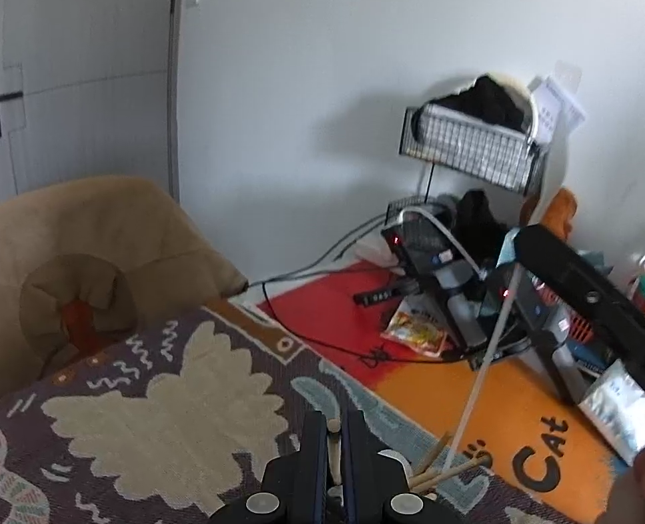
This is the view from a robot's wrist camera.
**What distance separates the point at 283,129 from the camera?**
116.6 centimetres, roughly.

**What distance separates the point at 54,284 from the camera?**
57.2 centimetres, roughly.

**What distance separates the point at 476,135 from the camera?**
62.0 centimetres, roughly.

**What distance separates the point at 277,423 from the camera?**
41.4 centimetres, roughly.

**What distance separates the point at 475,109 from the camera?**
60.7 centimetres, roughly.

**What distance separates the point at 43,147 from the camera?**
124.0 centimetres, roughly.

